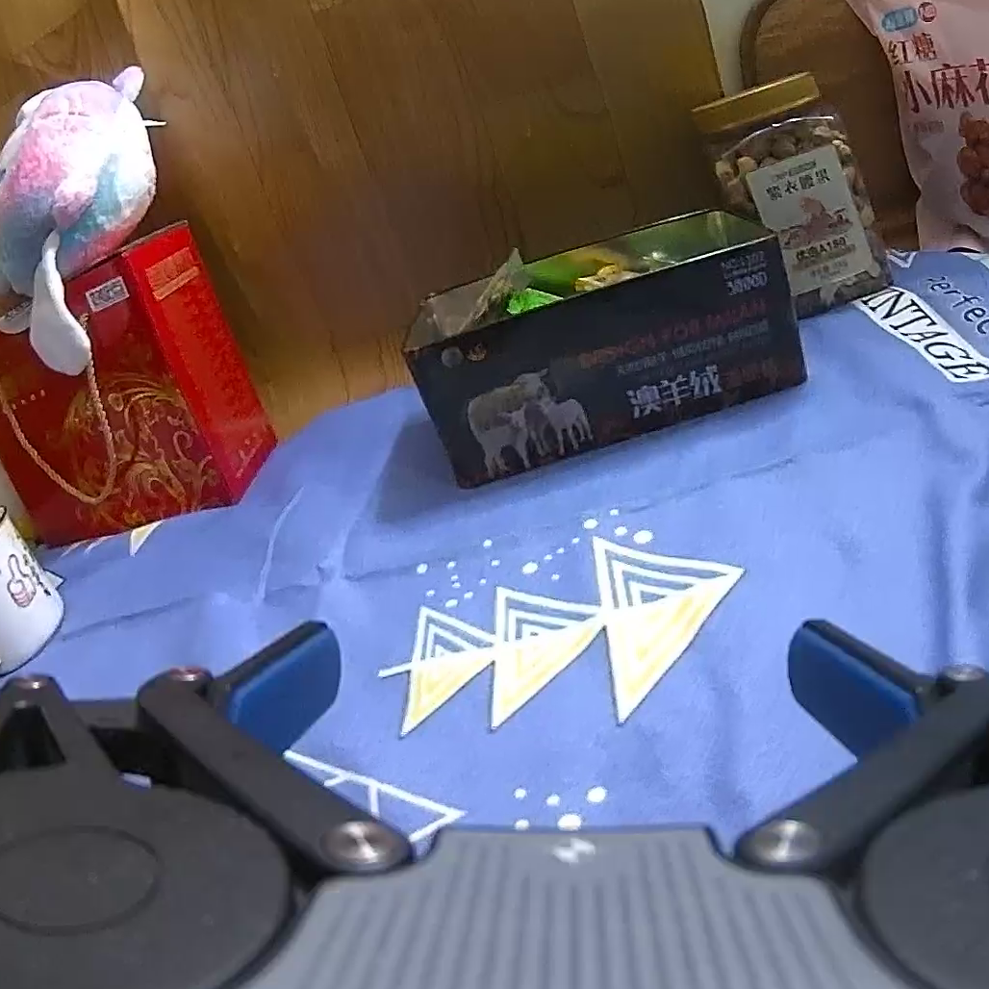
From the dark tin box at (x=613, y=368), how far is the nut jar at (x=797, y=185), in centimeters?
18.6cm

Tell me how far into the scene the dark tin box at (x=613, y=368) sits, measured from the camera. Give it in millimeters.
371mm

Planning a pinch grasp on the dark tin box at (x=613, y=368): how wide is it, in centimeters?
20.2cm

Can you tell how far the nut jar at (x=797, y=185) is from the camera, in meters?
0.423m

